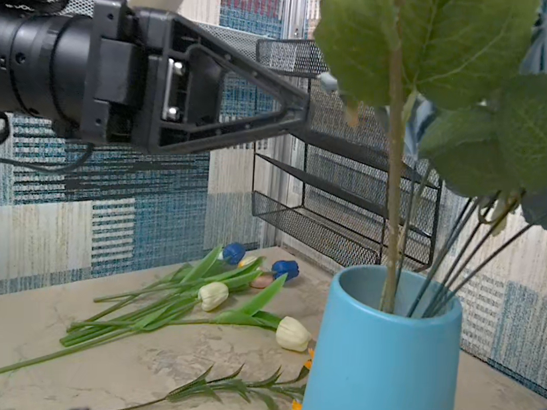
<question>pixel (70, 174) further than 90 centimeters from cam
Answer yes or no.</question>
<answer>no</answer>
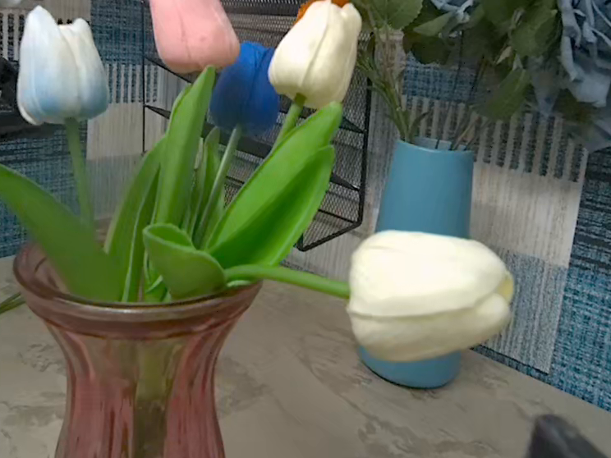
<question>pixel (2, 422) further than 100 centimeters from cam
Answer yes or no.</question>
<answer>no</answer>
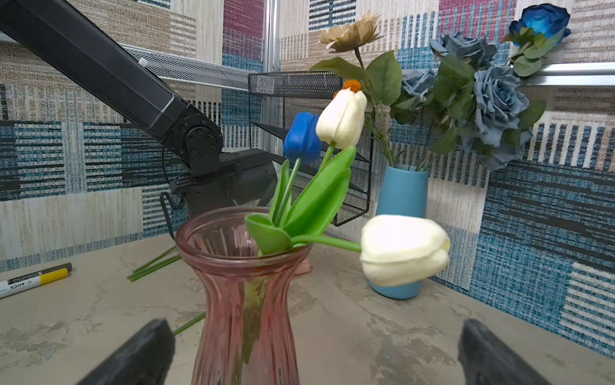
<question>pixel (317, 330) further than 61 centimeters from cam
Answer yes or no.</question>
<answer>no</answer>
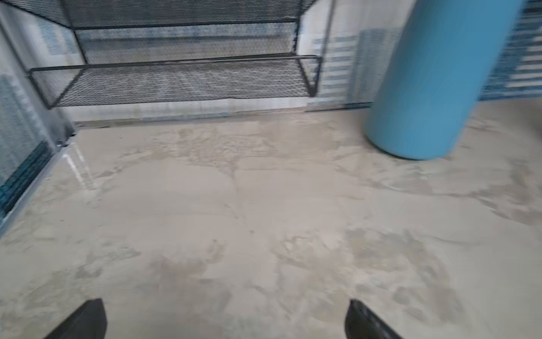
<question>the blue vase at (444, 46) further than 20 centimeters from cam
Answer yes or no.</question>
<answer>yes</answer>
